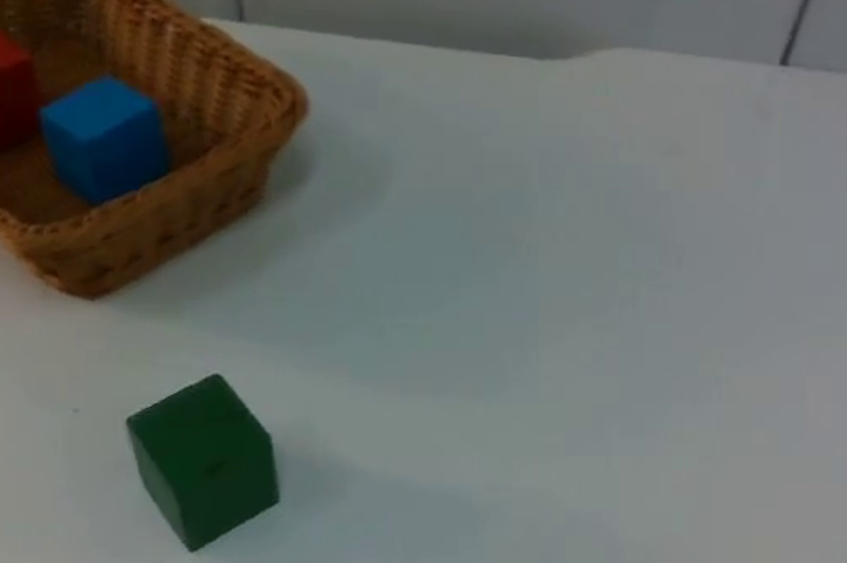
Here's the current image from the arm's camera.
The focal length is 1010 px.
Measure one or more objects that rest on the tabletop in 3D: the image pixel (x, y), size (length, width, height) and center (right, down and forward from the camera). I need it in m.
green cube: [207, 463], [0.052, 0.049, 0.051], [-0.099, 0.085, 0.444] m

